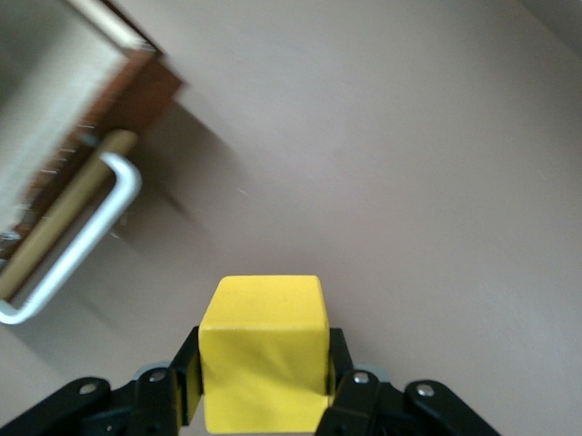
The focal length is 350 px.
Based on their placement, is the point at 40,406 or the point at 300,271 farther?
the point at 300,271

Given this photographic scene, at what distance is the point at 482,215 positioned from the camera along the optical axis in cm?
40.7

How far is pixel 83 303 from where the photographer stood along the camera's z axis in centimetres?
43.9

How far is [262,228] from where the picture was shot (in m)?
0.422

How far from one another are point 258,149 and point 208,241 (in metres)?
0.126

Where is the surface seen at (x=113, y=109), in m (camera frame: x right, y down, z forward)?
(-0.121, -0.074, 0.234)

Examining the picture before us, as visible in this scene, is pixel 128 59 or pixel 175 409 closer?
pixel 175 409

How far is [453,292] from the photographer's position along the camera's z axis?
41.3cm

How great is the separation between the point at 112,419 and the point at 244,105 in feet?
1.209

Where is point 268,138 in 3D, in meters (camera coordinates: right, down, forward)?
(-0.029, -0.096, 0.417)

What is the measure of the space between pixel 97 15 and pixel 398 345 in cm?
43.1

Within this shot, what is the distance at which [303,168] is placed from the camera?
416 mm

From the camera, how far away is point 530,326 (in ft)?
1.344

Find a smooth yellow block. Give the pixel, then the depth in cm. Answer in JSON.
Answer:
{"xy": [264, 350], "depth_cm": 13.1}

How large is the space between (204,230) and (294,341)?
1.036ft

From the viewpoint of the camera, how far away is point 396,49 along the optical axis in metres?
0.404

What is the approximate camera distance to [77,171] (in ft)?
0.825

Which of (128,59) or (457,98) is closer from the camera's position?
(128,59)
